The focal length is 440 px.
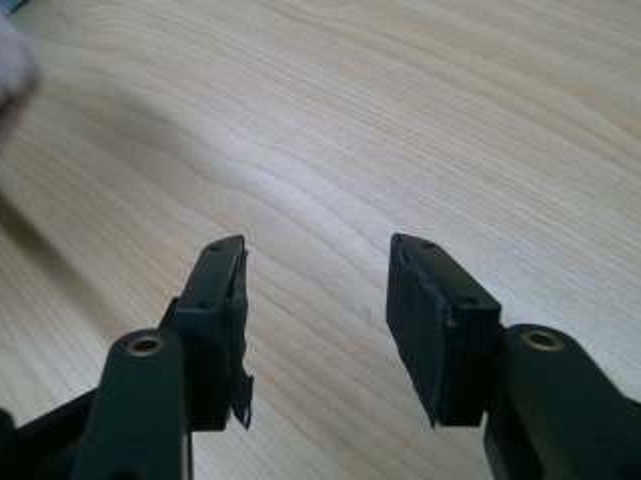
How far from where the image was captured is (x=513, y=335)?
0.239 feet

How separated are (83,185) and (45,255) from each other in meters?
0.04

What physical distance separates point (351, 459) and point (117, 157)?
17.0 cm

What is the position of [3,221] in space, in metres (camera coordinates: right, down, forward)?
(-0.152, -0.009, 0.195)

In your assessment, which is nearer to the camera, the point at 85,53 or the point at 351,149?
the point at 351,149

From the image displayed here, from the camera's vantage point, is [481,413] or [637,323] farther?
[637,323]

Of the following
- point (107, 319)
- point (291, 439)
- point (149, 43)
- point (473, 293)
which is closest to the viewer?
point (473, 293)

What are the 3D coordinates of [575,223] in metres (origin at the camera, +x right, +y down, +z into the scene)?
(0.097, -0.007, 0.175)

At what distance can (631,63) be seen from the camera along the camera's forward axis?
0.677 feet

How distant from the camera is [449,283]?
0.08 metres

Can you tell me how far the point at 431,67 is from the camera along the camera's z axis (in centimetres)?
21.5

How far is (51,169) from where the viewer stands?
207mm

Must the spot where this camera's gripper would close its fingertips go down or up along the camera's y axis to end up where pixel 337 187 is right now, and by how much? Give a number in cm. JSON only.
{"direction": "up", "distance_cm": 2.9}

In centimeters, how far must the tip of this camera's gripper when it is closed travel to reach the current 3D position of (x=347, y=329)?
5.7

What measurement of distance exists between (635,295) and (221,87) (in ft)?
0.65

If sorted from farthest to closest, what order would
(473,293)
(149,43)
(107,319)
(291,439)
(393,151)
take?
(149,43) → (393,151) → (107,319) → (291,439) → (473,293)

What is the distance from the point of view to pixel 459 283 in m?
0.08

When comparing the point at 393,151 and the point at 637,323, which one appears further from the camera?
the point at 393,151

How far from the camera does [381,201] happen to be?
18.5 centimetres

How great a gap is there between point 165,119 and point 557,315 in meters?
0.19

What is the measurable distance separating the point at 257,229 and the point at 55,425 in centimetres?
12.8

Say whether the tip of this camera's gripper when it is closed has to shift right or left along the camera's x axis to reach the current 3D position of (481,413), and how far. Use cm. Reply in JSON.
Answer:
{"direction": "right", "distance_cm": 2.9}

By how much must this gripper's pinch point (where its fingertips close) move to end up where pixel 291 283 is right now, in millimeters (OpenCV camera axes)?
(-10, 11, 59)

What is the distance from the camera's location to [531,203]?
180mm

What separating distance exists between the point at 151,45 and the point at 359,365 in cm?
20.9

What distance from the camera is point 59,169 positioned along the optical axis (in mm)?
206

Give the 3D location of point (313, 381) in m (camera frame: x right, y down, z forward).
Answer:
(-0.003, 0.050, 0.155)
